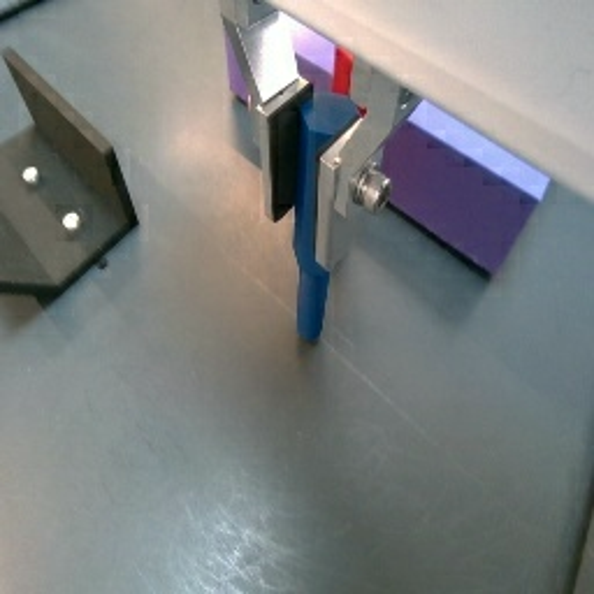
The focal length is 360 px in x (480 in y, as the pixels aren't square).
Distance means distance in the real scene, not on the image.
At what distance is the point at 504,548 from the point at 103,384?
20.7cm

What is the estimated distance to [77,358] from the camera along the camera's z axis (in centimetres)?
20.0

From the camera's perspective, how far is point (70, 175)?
9.95 inches

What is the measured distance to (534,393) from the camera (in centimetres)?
19.6

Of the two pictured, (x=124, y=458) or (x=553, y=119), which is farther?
(x=124, y=458)

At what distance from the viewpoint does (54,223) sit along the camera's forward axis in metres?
0.233

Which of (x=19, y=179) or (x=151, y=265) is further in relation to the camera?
(x=19, y=179)

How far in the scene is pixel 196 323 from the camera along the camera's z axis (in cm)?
21.1

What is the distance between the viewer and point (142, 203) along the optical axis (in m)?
0.251

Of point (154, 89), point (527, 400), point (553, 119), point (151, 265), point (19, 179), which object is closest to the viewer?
point (553, 119)

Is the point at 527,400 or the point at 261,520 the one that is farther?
the point at 527,400

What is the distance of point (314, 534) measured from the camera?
0.540 ft

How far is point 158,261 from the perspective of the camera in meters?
0.230

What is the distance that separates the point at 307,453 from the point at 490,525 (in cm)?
8.9

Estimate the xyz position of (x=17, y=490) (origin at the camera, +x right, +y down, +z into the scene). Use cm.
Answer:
(-12.9, 6.9, 17.0)

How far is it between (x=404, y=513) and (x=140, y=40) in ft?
1.206

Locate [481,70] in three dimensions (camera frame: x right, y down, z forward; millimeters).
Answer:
(33, -29, 62)

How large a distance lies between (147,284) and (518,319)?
0.226 meters

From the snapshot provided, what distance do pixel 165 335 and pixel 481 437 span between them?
0.575 feet

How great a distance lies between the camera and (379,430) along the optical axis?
0.186m

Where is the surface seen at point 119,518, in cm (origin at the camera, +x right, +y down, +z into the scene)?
(-7.9, 7.7, 16.6)

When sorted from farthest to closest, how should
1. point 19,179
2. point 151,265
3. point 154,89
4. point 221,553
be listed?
point 154,89
point 19,179
point 151,265
point 221,553

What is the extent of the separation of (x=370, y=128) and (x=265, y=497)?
0.434 ft
